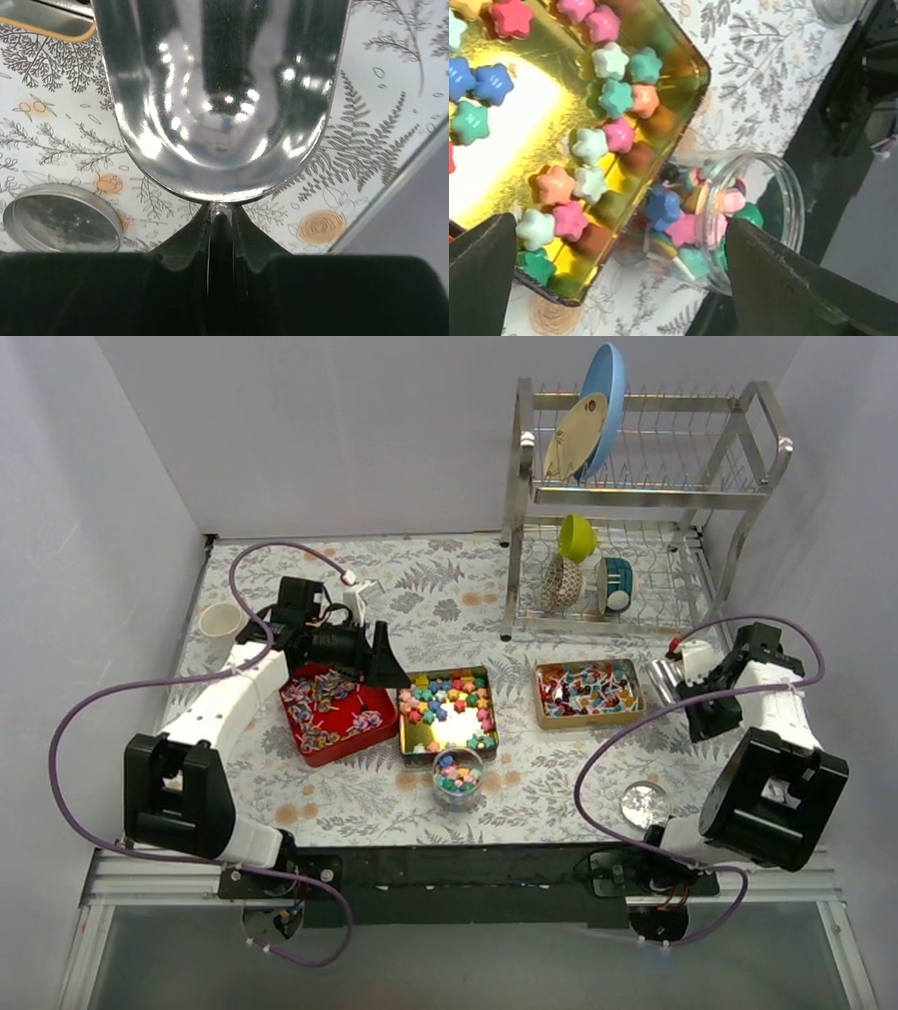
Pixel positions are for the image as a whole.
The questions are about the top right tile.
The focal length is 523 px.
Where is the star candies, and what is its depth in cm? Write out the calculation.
Position in the image: (514, 18)
Edges: (490, 16), (533, 16)
Span in pixels = 533 - 490 = 43 px
True span ~ 2.3 cm
Distance = focal length * true span / span in pixels = 523 * 2.3 / 43 = 28.0 cm
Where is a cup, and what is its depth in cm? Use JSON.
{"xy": [709, 221], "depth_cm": 29.1}
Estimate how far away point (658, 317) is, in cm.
38.1
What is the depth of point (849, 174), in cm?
55.4
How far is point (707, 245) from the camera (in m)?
0.292
